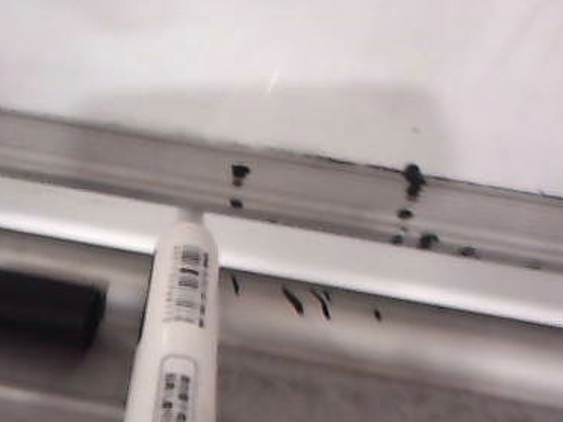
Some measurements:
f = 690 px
The depth gap between pixel (x=521, y=46) and the farther pixel (x=223, y=307) is 2.4 centimeters.
The camera sees the whiteboard tray at (x=451, y=387) at a depth of 15.3 centimeters.
The distance from the camera to pixel (x=557, y=197) comes out to 15.4 centimeters.
Taking depth into account, the whiteboard tray at (x=451, y=387) and pixel (x=557, y=197) are 4.7 centimeters apart.
From the lens, pixel (x=377, y=390) is about 14.9 centimeters away.
The distance from the camera to pixel (x=474, y=188) comes out to 15.1 centimeters.
The z-distance from the camera to pixel (x=295, y=254) is 16.0 centimeters.
In camera coordinates, pixel (x=450, y=398) has a depth of 15.1 centimeters.
